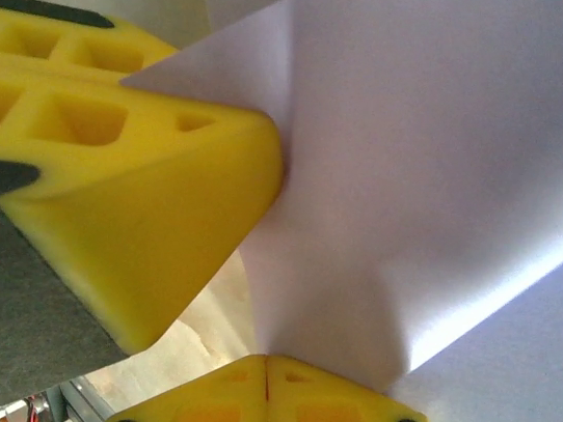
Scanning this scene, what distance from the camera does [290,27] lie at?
0.205 ft

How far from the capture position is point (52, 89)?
0.054m

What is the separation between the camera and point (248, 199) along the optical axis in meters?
0.066

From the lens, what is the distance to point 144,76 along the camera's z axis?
2.39 inches

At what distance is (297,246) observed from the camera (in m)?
0.077

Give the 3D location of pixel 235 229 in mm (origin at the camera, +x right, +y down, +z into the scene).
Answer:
(-8, 3, 67)

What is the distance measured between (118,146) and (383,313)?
0.157 feet

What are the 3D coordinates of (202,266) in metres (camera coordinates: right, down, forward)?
(-0.013, 0.009, 0.064)

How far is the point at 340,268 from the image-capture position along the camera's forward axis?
7.1 centimetres

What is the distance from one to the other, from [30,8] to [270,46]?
4.4 centimetres

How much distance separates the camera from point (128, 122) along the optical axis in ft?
0.176

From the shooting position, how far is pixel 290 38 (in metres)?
0.063

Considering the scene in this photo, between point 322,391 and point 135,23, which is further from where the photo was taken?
point 135,23

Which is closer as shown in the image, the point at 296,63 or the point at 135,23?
the point at 296,63

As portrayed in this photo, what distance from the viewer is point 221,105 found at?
2.51 inches

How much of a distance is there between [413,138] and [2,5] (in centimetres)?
7.1

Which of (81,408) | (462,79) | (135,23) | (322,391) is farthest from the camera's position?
(81,408)

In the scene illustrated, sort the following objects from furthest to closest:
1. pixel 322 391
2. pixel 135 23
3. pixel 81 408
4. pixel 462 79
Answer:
pixel 81 408, pixel 135 23, pixel 322 391, pixel 462 79

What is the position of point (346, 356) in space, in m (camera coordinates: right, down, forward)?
(0.012, 0.027, 0.076)

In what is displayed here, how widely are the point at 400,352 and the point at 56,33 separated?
78 mm

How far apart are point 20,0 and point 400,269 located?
8.0 centimetres

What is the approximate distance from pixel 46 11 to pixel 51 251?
0.050 m

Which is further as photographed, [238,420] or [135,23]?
[135,23]
